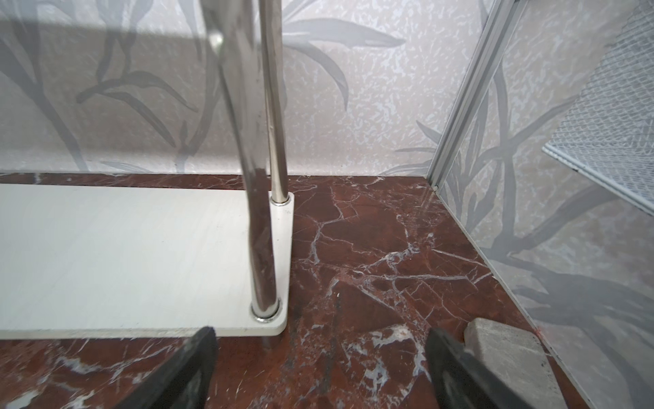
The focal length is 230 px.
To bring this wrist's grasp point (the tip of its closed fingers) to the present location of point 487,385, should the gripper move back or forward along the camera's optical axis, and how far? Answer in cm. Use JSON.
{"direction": "back", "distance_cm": 3.1}

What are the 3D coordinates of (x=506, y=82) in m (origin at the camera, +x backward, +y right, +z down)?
(-0.395, 0.323, -0.198)

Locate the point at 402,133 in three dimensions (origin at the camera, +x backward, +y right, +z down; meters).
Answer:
(-0.519, 0.190, -0.152)

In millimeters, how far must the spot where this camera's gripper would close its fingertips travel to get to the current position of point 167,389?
51

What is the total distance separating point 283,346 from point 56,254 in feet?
0.893

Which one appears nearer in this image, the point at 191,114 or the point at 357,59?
the point at 357,59

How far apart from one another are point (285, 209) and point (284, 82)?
0.252 m

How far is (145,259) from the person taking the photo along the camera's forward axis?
0.851 feet

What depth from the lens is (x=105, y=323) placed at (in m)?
0.208

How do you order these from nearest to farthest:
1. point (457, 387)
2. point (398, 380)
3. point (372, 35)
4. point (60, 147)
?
point (457, 387), point (398, 380), point (372, 35), point (60, 147)

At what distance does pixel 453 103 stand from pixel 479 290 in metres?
0.354

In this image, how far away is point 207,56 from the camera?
1.346 ft

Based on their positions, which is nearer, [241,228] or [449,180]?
[241,228]

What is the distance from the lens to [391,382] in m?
0.244

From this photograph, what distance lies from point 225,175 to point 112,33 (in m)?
0.276

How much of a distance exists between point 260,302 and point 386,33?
45.1cm

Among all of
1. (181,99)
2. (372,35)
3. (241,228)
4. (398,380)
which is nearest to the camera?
(398,380)

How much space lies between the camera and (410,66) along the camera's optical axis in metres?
0.440

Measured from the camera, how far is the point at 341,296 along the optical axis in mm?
313

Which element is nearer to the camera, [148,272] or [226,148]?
[148,272]

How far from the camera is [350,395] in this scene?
234 mm

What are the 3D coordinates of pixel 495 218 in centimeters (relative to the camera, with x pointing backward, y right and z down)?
(-42.1, 32.3, 2.1)

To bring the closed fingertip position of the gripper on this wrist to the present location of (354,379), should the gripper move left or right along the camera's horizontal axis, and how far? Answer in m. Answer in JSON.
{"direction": "right", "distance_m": 0.040}

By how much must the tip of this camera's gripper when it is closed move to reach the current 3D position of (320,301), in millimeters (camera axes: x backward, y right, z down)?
(-211, 4, 67)

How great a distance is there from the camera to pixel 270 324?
0.217m

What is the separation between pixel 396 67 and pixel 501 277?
1.333 ft

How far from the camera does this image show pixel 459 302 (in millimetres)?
316
